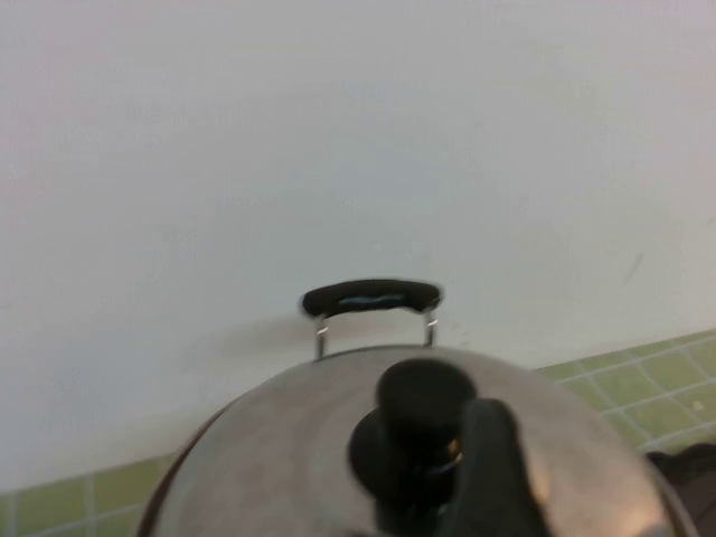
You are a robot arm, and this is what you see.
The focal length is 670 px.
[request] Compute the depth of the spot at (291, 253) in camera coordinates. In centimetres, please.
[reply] 44.8
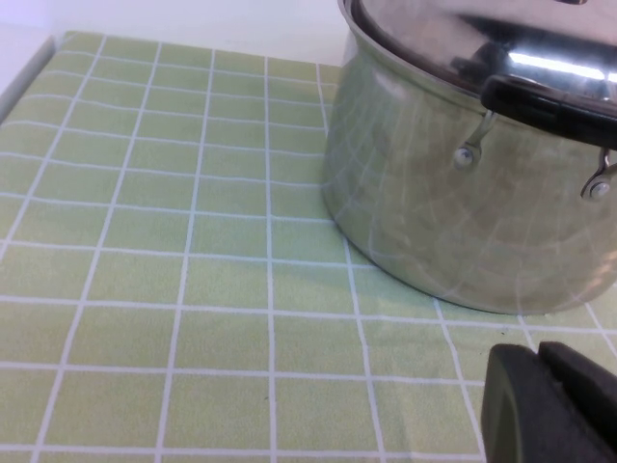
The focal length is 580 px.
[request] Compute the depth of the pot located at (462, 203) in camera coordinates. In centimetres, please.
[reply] 30.7
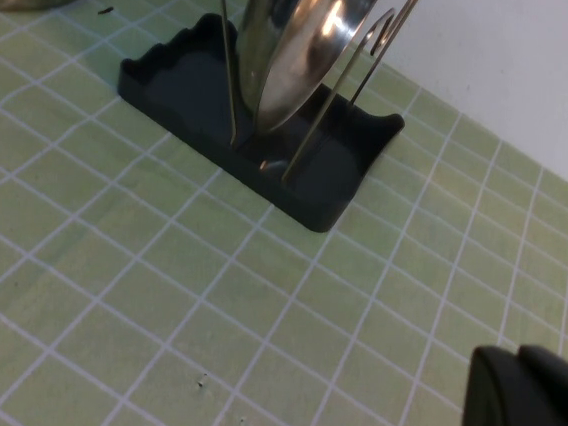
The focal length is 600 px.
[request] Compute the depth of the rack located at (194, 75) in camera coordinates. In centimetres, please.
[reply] 52.1
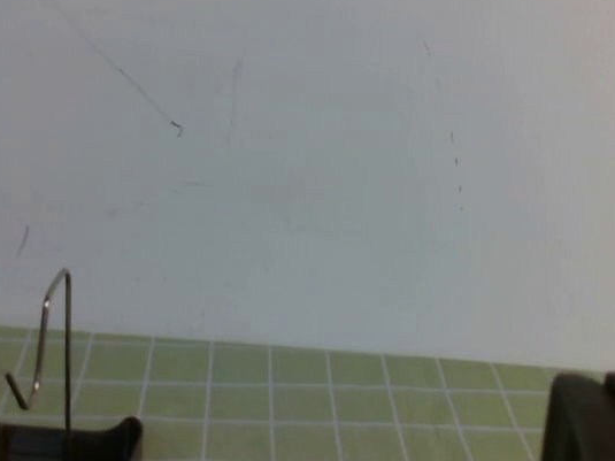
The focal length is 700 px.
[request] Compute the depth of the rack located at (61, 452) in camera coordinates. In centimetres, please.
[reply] 46.5
